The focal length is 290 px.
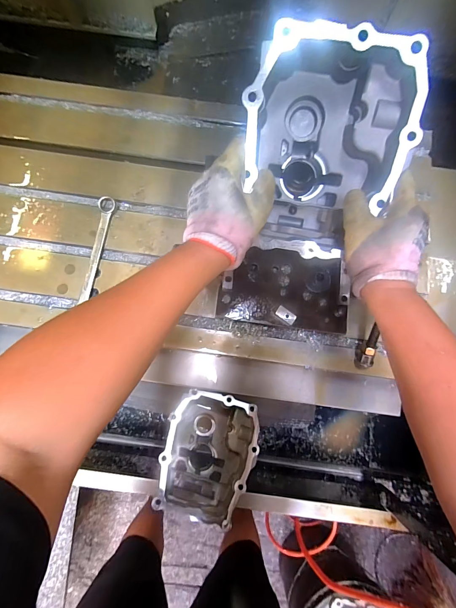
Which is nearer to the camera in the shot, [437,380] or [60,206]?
[437,380]

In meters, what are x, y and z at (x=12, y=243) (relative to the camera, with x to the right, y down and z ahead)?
(-0.436, -0.123, 0.596)

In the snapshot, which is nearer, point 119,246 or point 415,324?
point 415,324

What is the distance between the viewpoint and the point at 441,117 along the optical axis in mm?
1106

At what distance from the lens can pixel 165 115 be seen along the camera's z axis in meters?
0.645

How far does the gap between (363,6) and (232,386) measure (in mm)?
1228

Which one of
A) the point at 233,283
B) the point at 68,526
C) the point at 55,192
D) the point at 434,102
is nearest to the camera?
the point at 233,283

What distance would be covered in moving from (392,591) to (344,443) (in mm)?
719

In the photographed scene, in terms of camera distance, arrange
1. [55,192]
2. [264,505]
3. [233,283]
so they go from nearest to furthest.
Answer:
[233,283] → [55,192] → [264,505]

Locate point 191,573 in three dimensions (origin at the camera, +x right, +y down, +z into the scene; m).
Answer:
(-0.139, 1.036, 1.135)

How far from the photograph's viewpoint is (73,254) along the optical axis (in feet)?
1.941

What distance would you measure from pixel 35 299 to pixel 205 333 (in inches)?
13.49

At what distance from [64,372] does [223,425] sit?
1.778ft

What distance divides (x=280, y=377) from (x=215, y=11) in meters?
1.222

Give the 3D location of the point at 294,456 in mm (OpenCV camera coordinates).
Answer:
(213, 485, 941)

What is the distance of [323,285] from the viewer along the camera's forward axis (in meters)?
0.557

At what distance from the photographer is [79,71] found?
137.6 centimetres

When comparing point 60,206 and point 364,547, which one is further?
point 364,547

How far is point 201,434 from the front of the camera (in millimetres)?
705

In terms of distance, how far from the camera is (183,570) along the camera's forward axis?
113.9 cm

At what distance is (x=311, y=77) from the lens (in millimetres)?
371

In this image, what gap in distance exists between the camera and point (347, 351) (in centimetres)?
56.8

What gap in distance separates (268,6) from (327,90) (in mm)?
967
